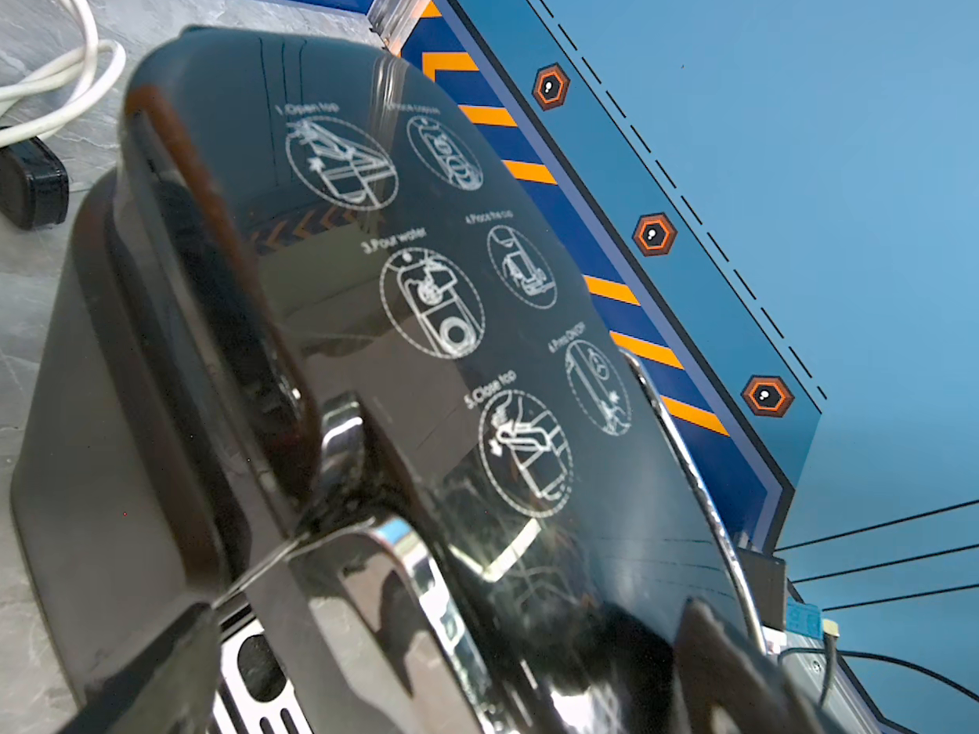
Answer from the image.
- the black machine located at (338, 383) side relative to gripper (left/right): left
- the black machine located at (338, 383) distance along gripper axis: 1.1 cm
